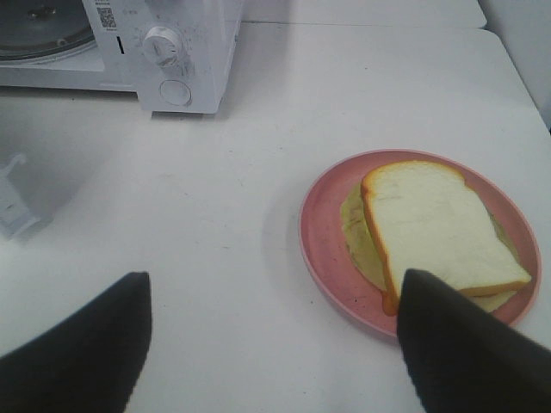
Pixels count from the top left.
**Question:** What about the pink plate at 323,233, within 20 cm of the jaw tips?
**Answer:** No

**Question:** Left of the end effector or right of it, where's the sandwich at 430,227? Answer in a sentence.
**Answer:** Relative to the end effector, the sandwich at 430,227 falls on the right.

**Question:** Determine the axial distance between the fingertips and the sandwich at 430,227. Answer in a sentence.
**Answer:** Only counting the approach direction, the sandwich at 430,227 is forward of the fingertip plane by 22.8 cm.

